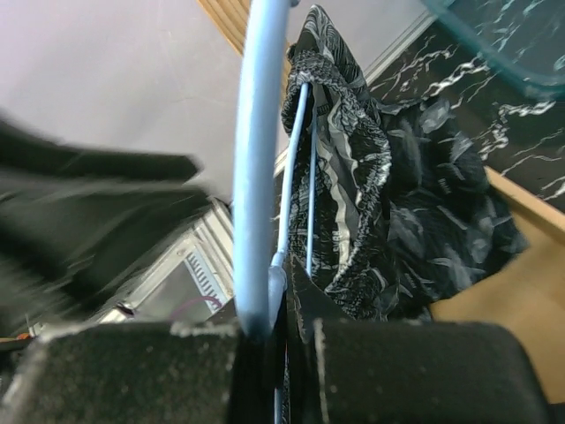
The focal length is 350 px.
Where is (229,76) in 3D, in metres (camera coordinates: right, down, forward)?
(-0.088, -0.218, 0.539)

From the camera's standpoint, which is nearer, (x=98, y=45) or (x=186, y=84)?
(x=98, y=45)

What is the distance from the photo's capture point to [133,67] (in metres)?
0.454

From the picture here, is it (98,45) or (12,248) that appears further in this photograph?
(98,45)

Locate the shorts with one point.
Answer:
(371, 194)

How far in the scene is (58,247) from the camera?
152 mm

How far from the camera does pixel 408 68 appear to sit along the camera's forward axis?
61.0cm

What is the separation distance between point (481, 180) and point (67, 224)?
460mm

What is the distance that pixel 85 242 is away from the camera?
6.24 inches

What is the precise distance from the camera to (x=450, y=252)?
1.524ft

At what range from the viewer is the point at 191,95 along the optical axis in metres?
0.527

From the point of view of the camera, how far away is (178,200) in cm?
17.1

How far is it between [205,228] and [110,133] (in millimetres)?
262

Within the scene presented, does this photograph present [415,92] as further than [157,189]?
Yes

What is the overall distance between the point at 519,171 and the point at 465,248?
14.0 centimetres

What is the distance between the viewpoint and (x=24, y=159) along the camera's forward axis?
0.153 m

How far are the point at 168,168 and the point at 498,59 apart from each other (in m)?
0.502

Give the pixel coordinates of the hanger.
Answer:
(256, 177)

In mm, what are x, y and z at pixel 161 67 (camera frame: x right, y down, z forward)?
(-172, -204, 473)
